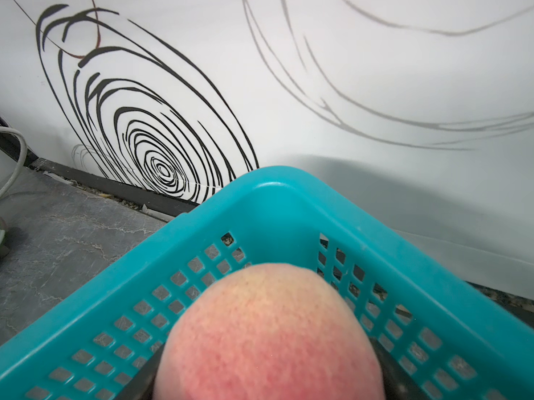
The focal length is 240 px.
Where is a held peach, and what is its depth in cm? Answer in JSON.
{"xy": [269, 332], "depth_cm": 6.3}
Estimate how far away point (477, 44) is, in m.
0.113
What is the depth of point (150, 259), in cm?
12.2
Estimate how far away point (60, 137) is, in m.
0.403
